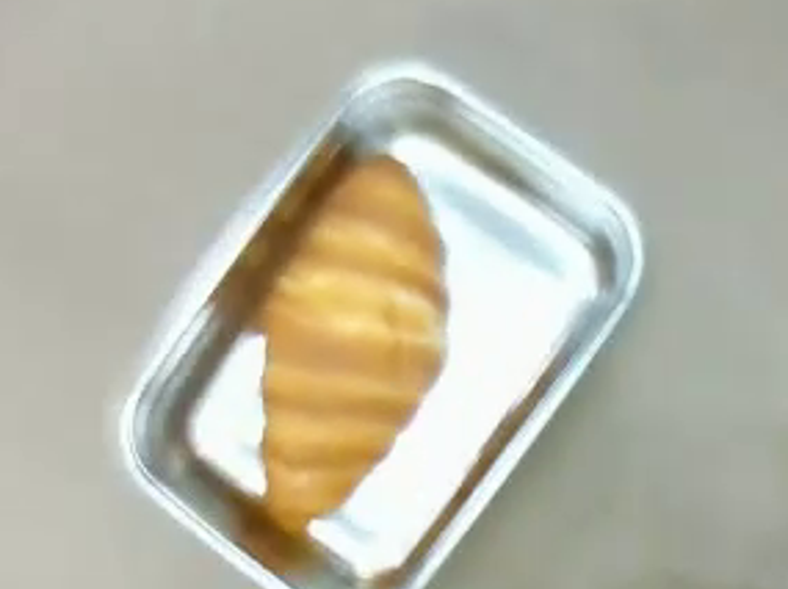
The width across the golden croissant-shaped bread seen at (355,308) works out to 2.6 inches.
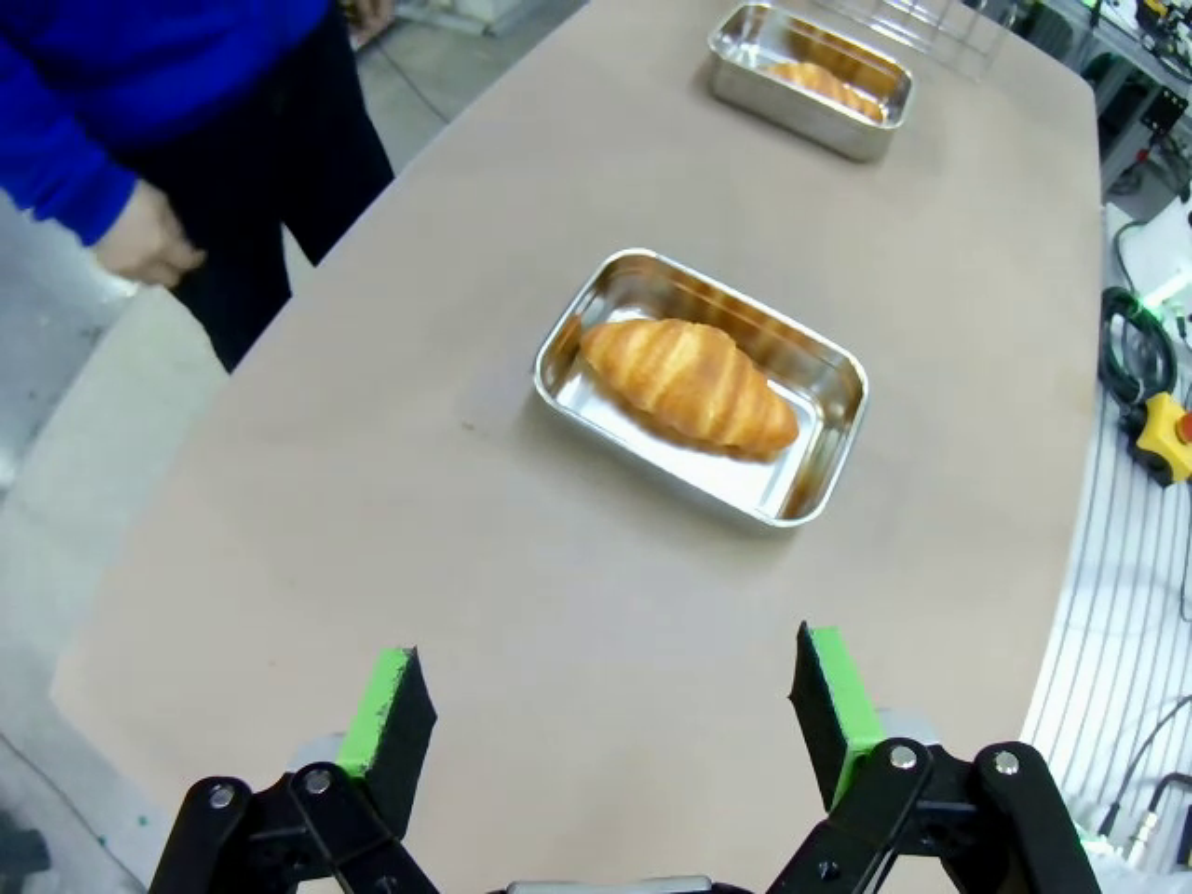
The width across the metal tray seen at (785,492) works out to 4.7 inches.
